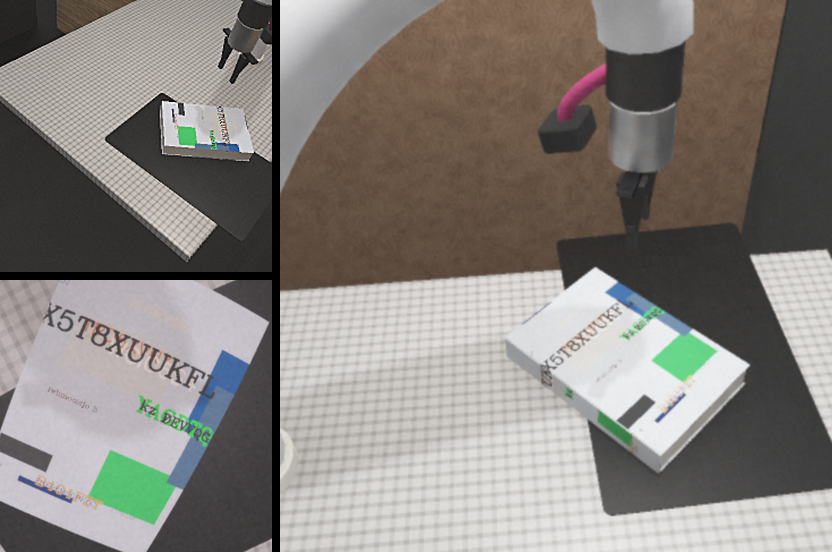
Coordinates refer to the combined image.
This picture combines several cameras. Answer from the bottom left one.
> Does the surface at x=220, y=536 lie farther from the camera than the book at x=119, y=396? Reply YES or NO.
YES
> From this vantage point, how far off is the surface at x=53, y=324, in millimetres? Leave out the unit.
251
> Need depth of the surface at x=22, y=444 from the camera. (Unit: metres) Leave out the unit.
0.272
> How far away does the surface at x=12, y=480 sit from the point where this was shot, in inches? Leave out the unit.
11.0
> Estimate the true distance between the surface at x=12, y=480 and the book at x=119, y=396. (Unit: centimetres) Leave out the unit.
11.4
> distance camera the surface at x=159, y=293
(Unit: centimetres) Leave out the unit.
24.9
